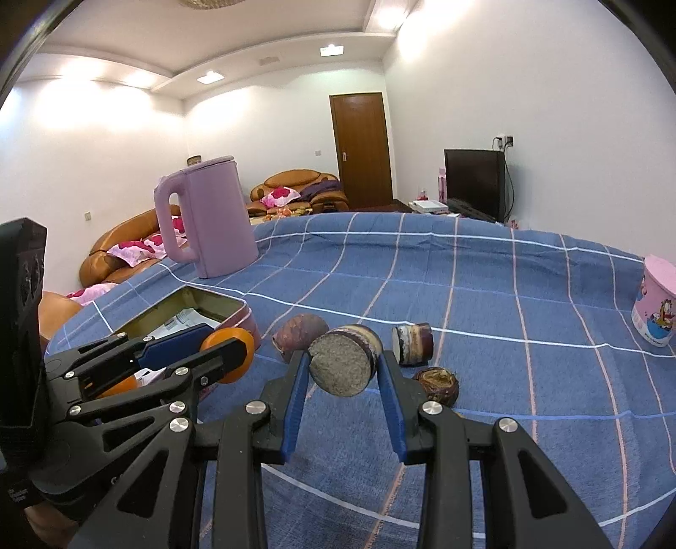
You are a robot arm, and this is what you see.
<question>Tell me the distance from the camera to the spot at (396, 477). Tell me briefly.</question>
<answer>127 mm from the camera.</answer>
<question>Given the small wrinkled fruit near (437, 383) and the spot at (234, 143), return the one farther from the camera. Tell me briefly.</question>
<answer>The spot at (234, 143), it's more distant.</answer>
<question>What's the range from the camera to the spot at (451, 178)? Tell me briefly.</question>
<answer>1807 mm or so.</answer>
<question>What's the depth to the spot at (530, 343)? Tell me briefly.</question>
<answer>The camera is 202 mm from the spot at (530, 343).</answer>
